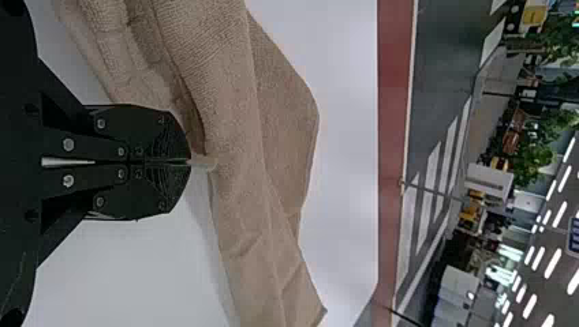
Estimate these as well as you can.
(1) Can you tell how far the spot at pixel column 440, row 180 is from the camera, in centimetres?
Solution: The spot at pixel column 440, row 180 sits about 553.9cm away.
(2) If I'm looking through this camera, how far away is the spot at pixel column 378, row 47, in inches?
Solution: Close to 88.9in.
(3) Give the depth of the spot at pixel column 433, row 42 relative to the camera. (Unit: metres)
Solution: Approximately 3.250m.
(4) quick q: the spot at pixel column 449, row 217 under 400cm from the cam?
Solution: Nope
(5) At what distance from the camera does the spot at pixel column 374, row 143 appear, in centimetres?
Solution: Its depth is about 59.2cm.
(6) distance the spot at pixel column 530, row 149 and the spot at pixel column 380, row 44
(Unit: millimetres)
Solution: 10044mm
